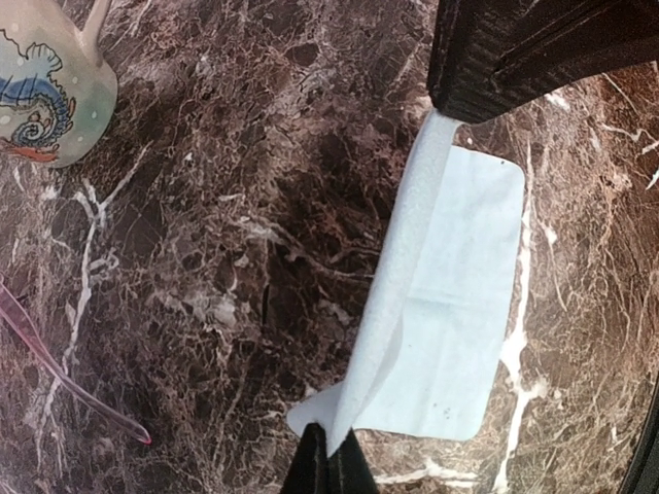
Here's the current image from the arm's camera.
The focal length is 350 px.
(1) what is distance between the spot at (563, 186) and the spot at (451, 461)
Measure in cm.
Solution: 14.5
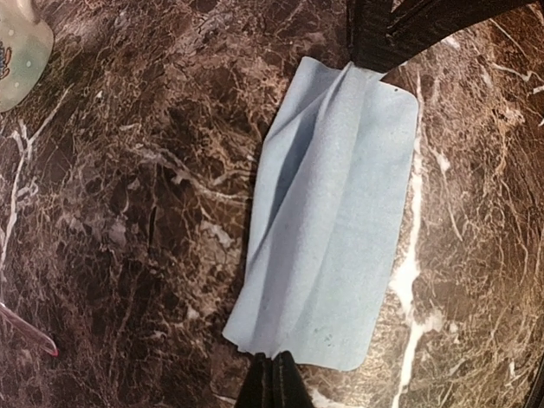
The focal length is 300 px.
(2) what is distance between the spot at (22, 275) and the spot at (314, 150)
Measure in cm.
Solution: 17.6
